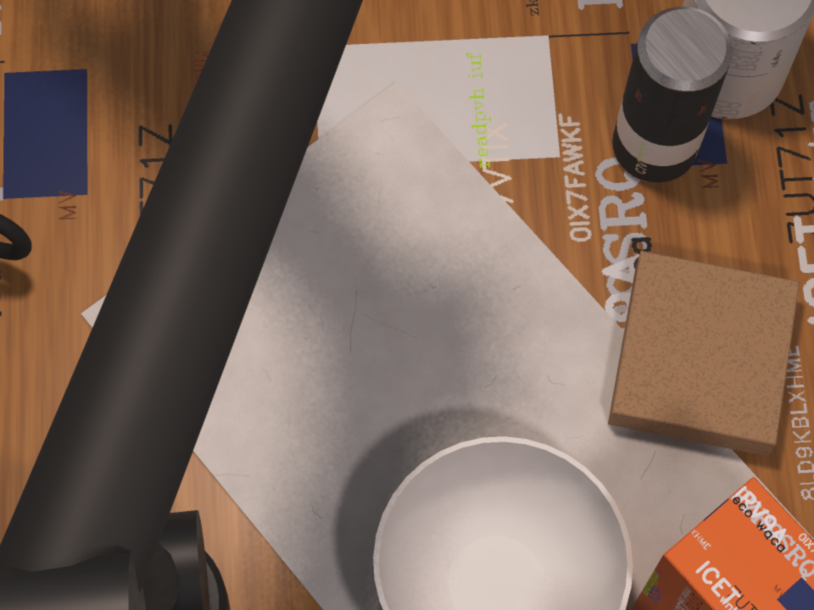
* **the box at pixel (x=705, y=353) depth value:** 116 centimetres
* **distance between the box at pixel (x=705, y=353) and the surface at (x=161, y=199):** 50 centimetres
* **the can at pixel (x=671, y=93) z-depth:** 111 centimetres
* **the surface at (x=161, y=199) compared to the surface at (x=704, y=321), nearer:** The surface at (x=161, y=199)
* **range to the surface at (x=344, y=387):** 117 centimetres
* **distance from camera to the surface at (x=436, y=531):** 113 centimetres
